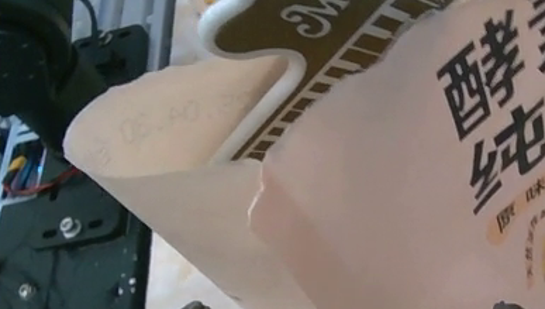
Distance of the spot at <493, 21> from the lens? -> Approx. 14.3 cm
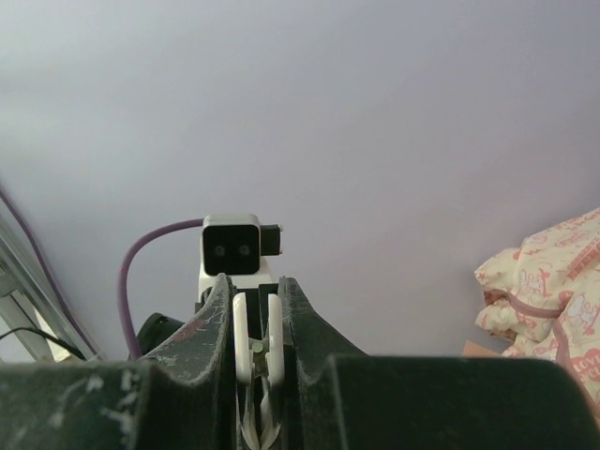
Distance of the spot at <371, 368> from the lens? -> Approx. 3.4 cm
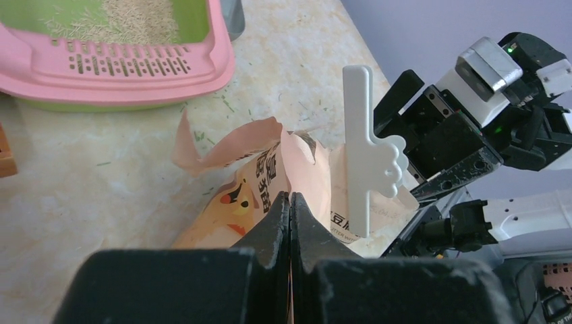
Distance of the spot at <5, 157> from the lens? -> Approx. 26.1 cm
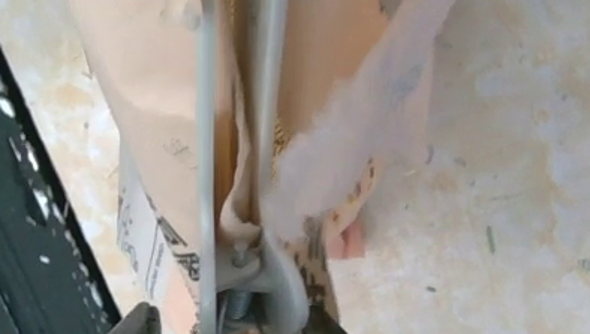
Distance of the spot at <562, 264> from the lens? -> Approx. 35.1 cm
